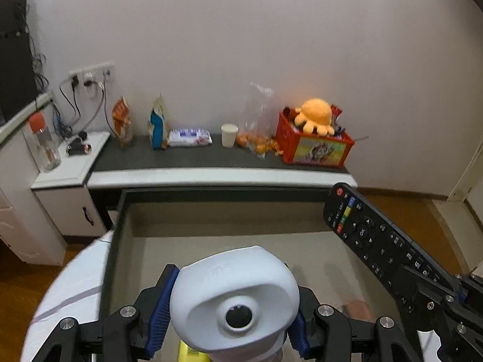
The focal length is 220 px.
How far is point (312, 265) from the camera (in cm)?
23.4
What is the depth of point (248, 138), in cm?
94.5
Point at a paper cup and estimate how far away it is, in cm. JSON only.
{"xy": [230, 135], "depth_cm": 91.7}
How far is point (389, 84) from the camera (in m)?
0.795
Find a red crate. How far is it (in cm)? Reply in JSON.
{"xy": [314, 143], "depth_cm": 84.4}
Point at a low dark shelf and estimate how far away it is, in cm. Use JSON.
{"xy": [215, 157], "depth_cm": 89.2}
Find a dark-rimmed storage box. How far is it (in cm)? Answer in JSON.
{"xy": [117, 242], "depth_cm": 18.4}
